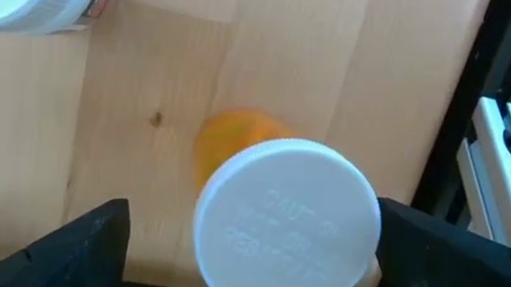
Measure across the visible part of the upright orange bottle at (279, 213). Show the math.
Actual size ≈ 4.2 cm
Edge pixels: (194, 215), (378, 212)
Size in pixels = √((378 − 194)² + (215 − 212)²) = 184 px
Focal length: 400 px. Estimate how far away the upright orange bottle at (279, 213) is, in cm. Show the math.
Distance from the camera = focal length × actual size ÷ size in pixels = 400 × 4.2 ÷ 184 = 9.1 cm
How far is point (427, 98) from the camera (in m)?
0.162
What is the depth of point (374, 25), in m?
0.151
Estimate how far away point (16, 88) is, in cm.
14.2
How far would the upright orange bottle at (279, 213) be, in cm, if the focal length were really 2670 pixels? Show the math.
Distance from the camera = focal length × actual size ÷ size in pixels = 2670 × 4.2 ÷ 184 = 60.9 cm
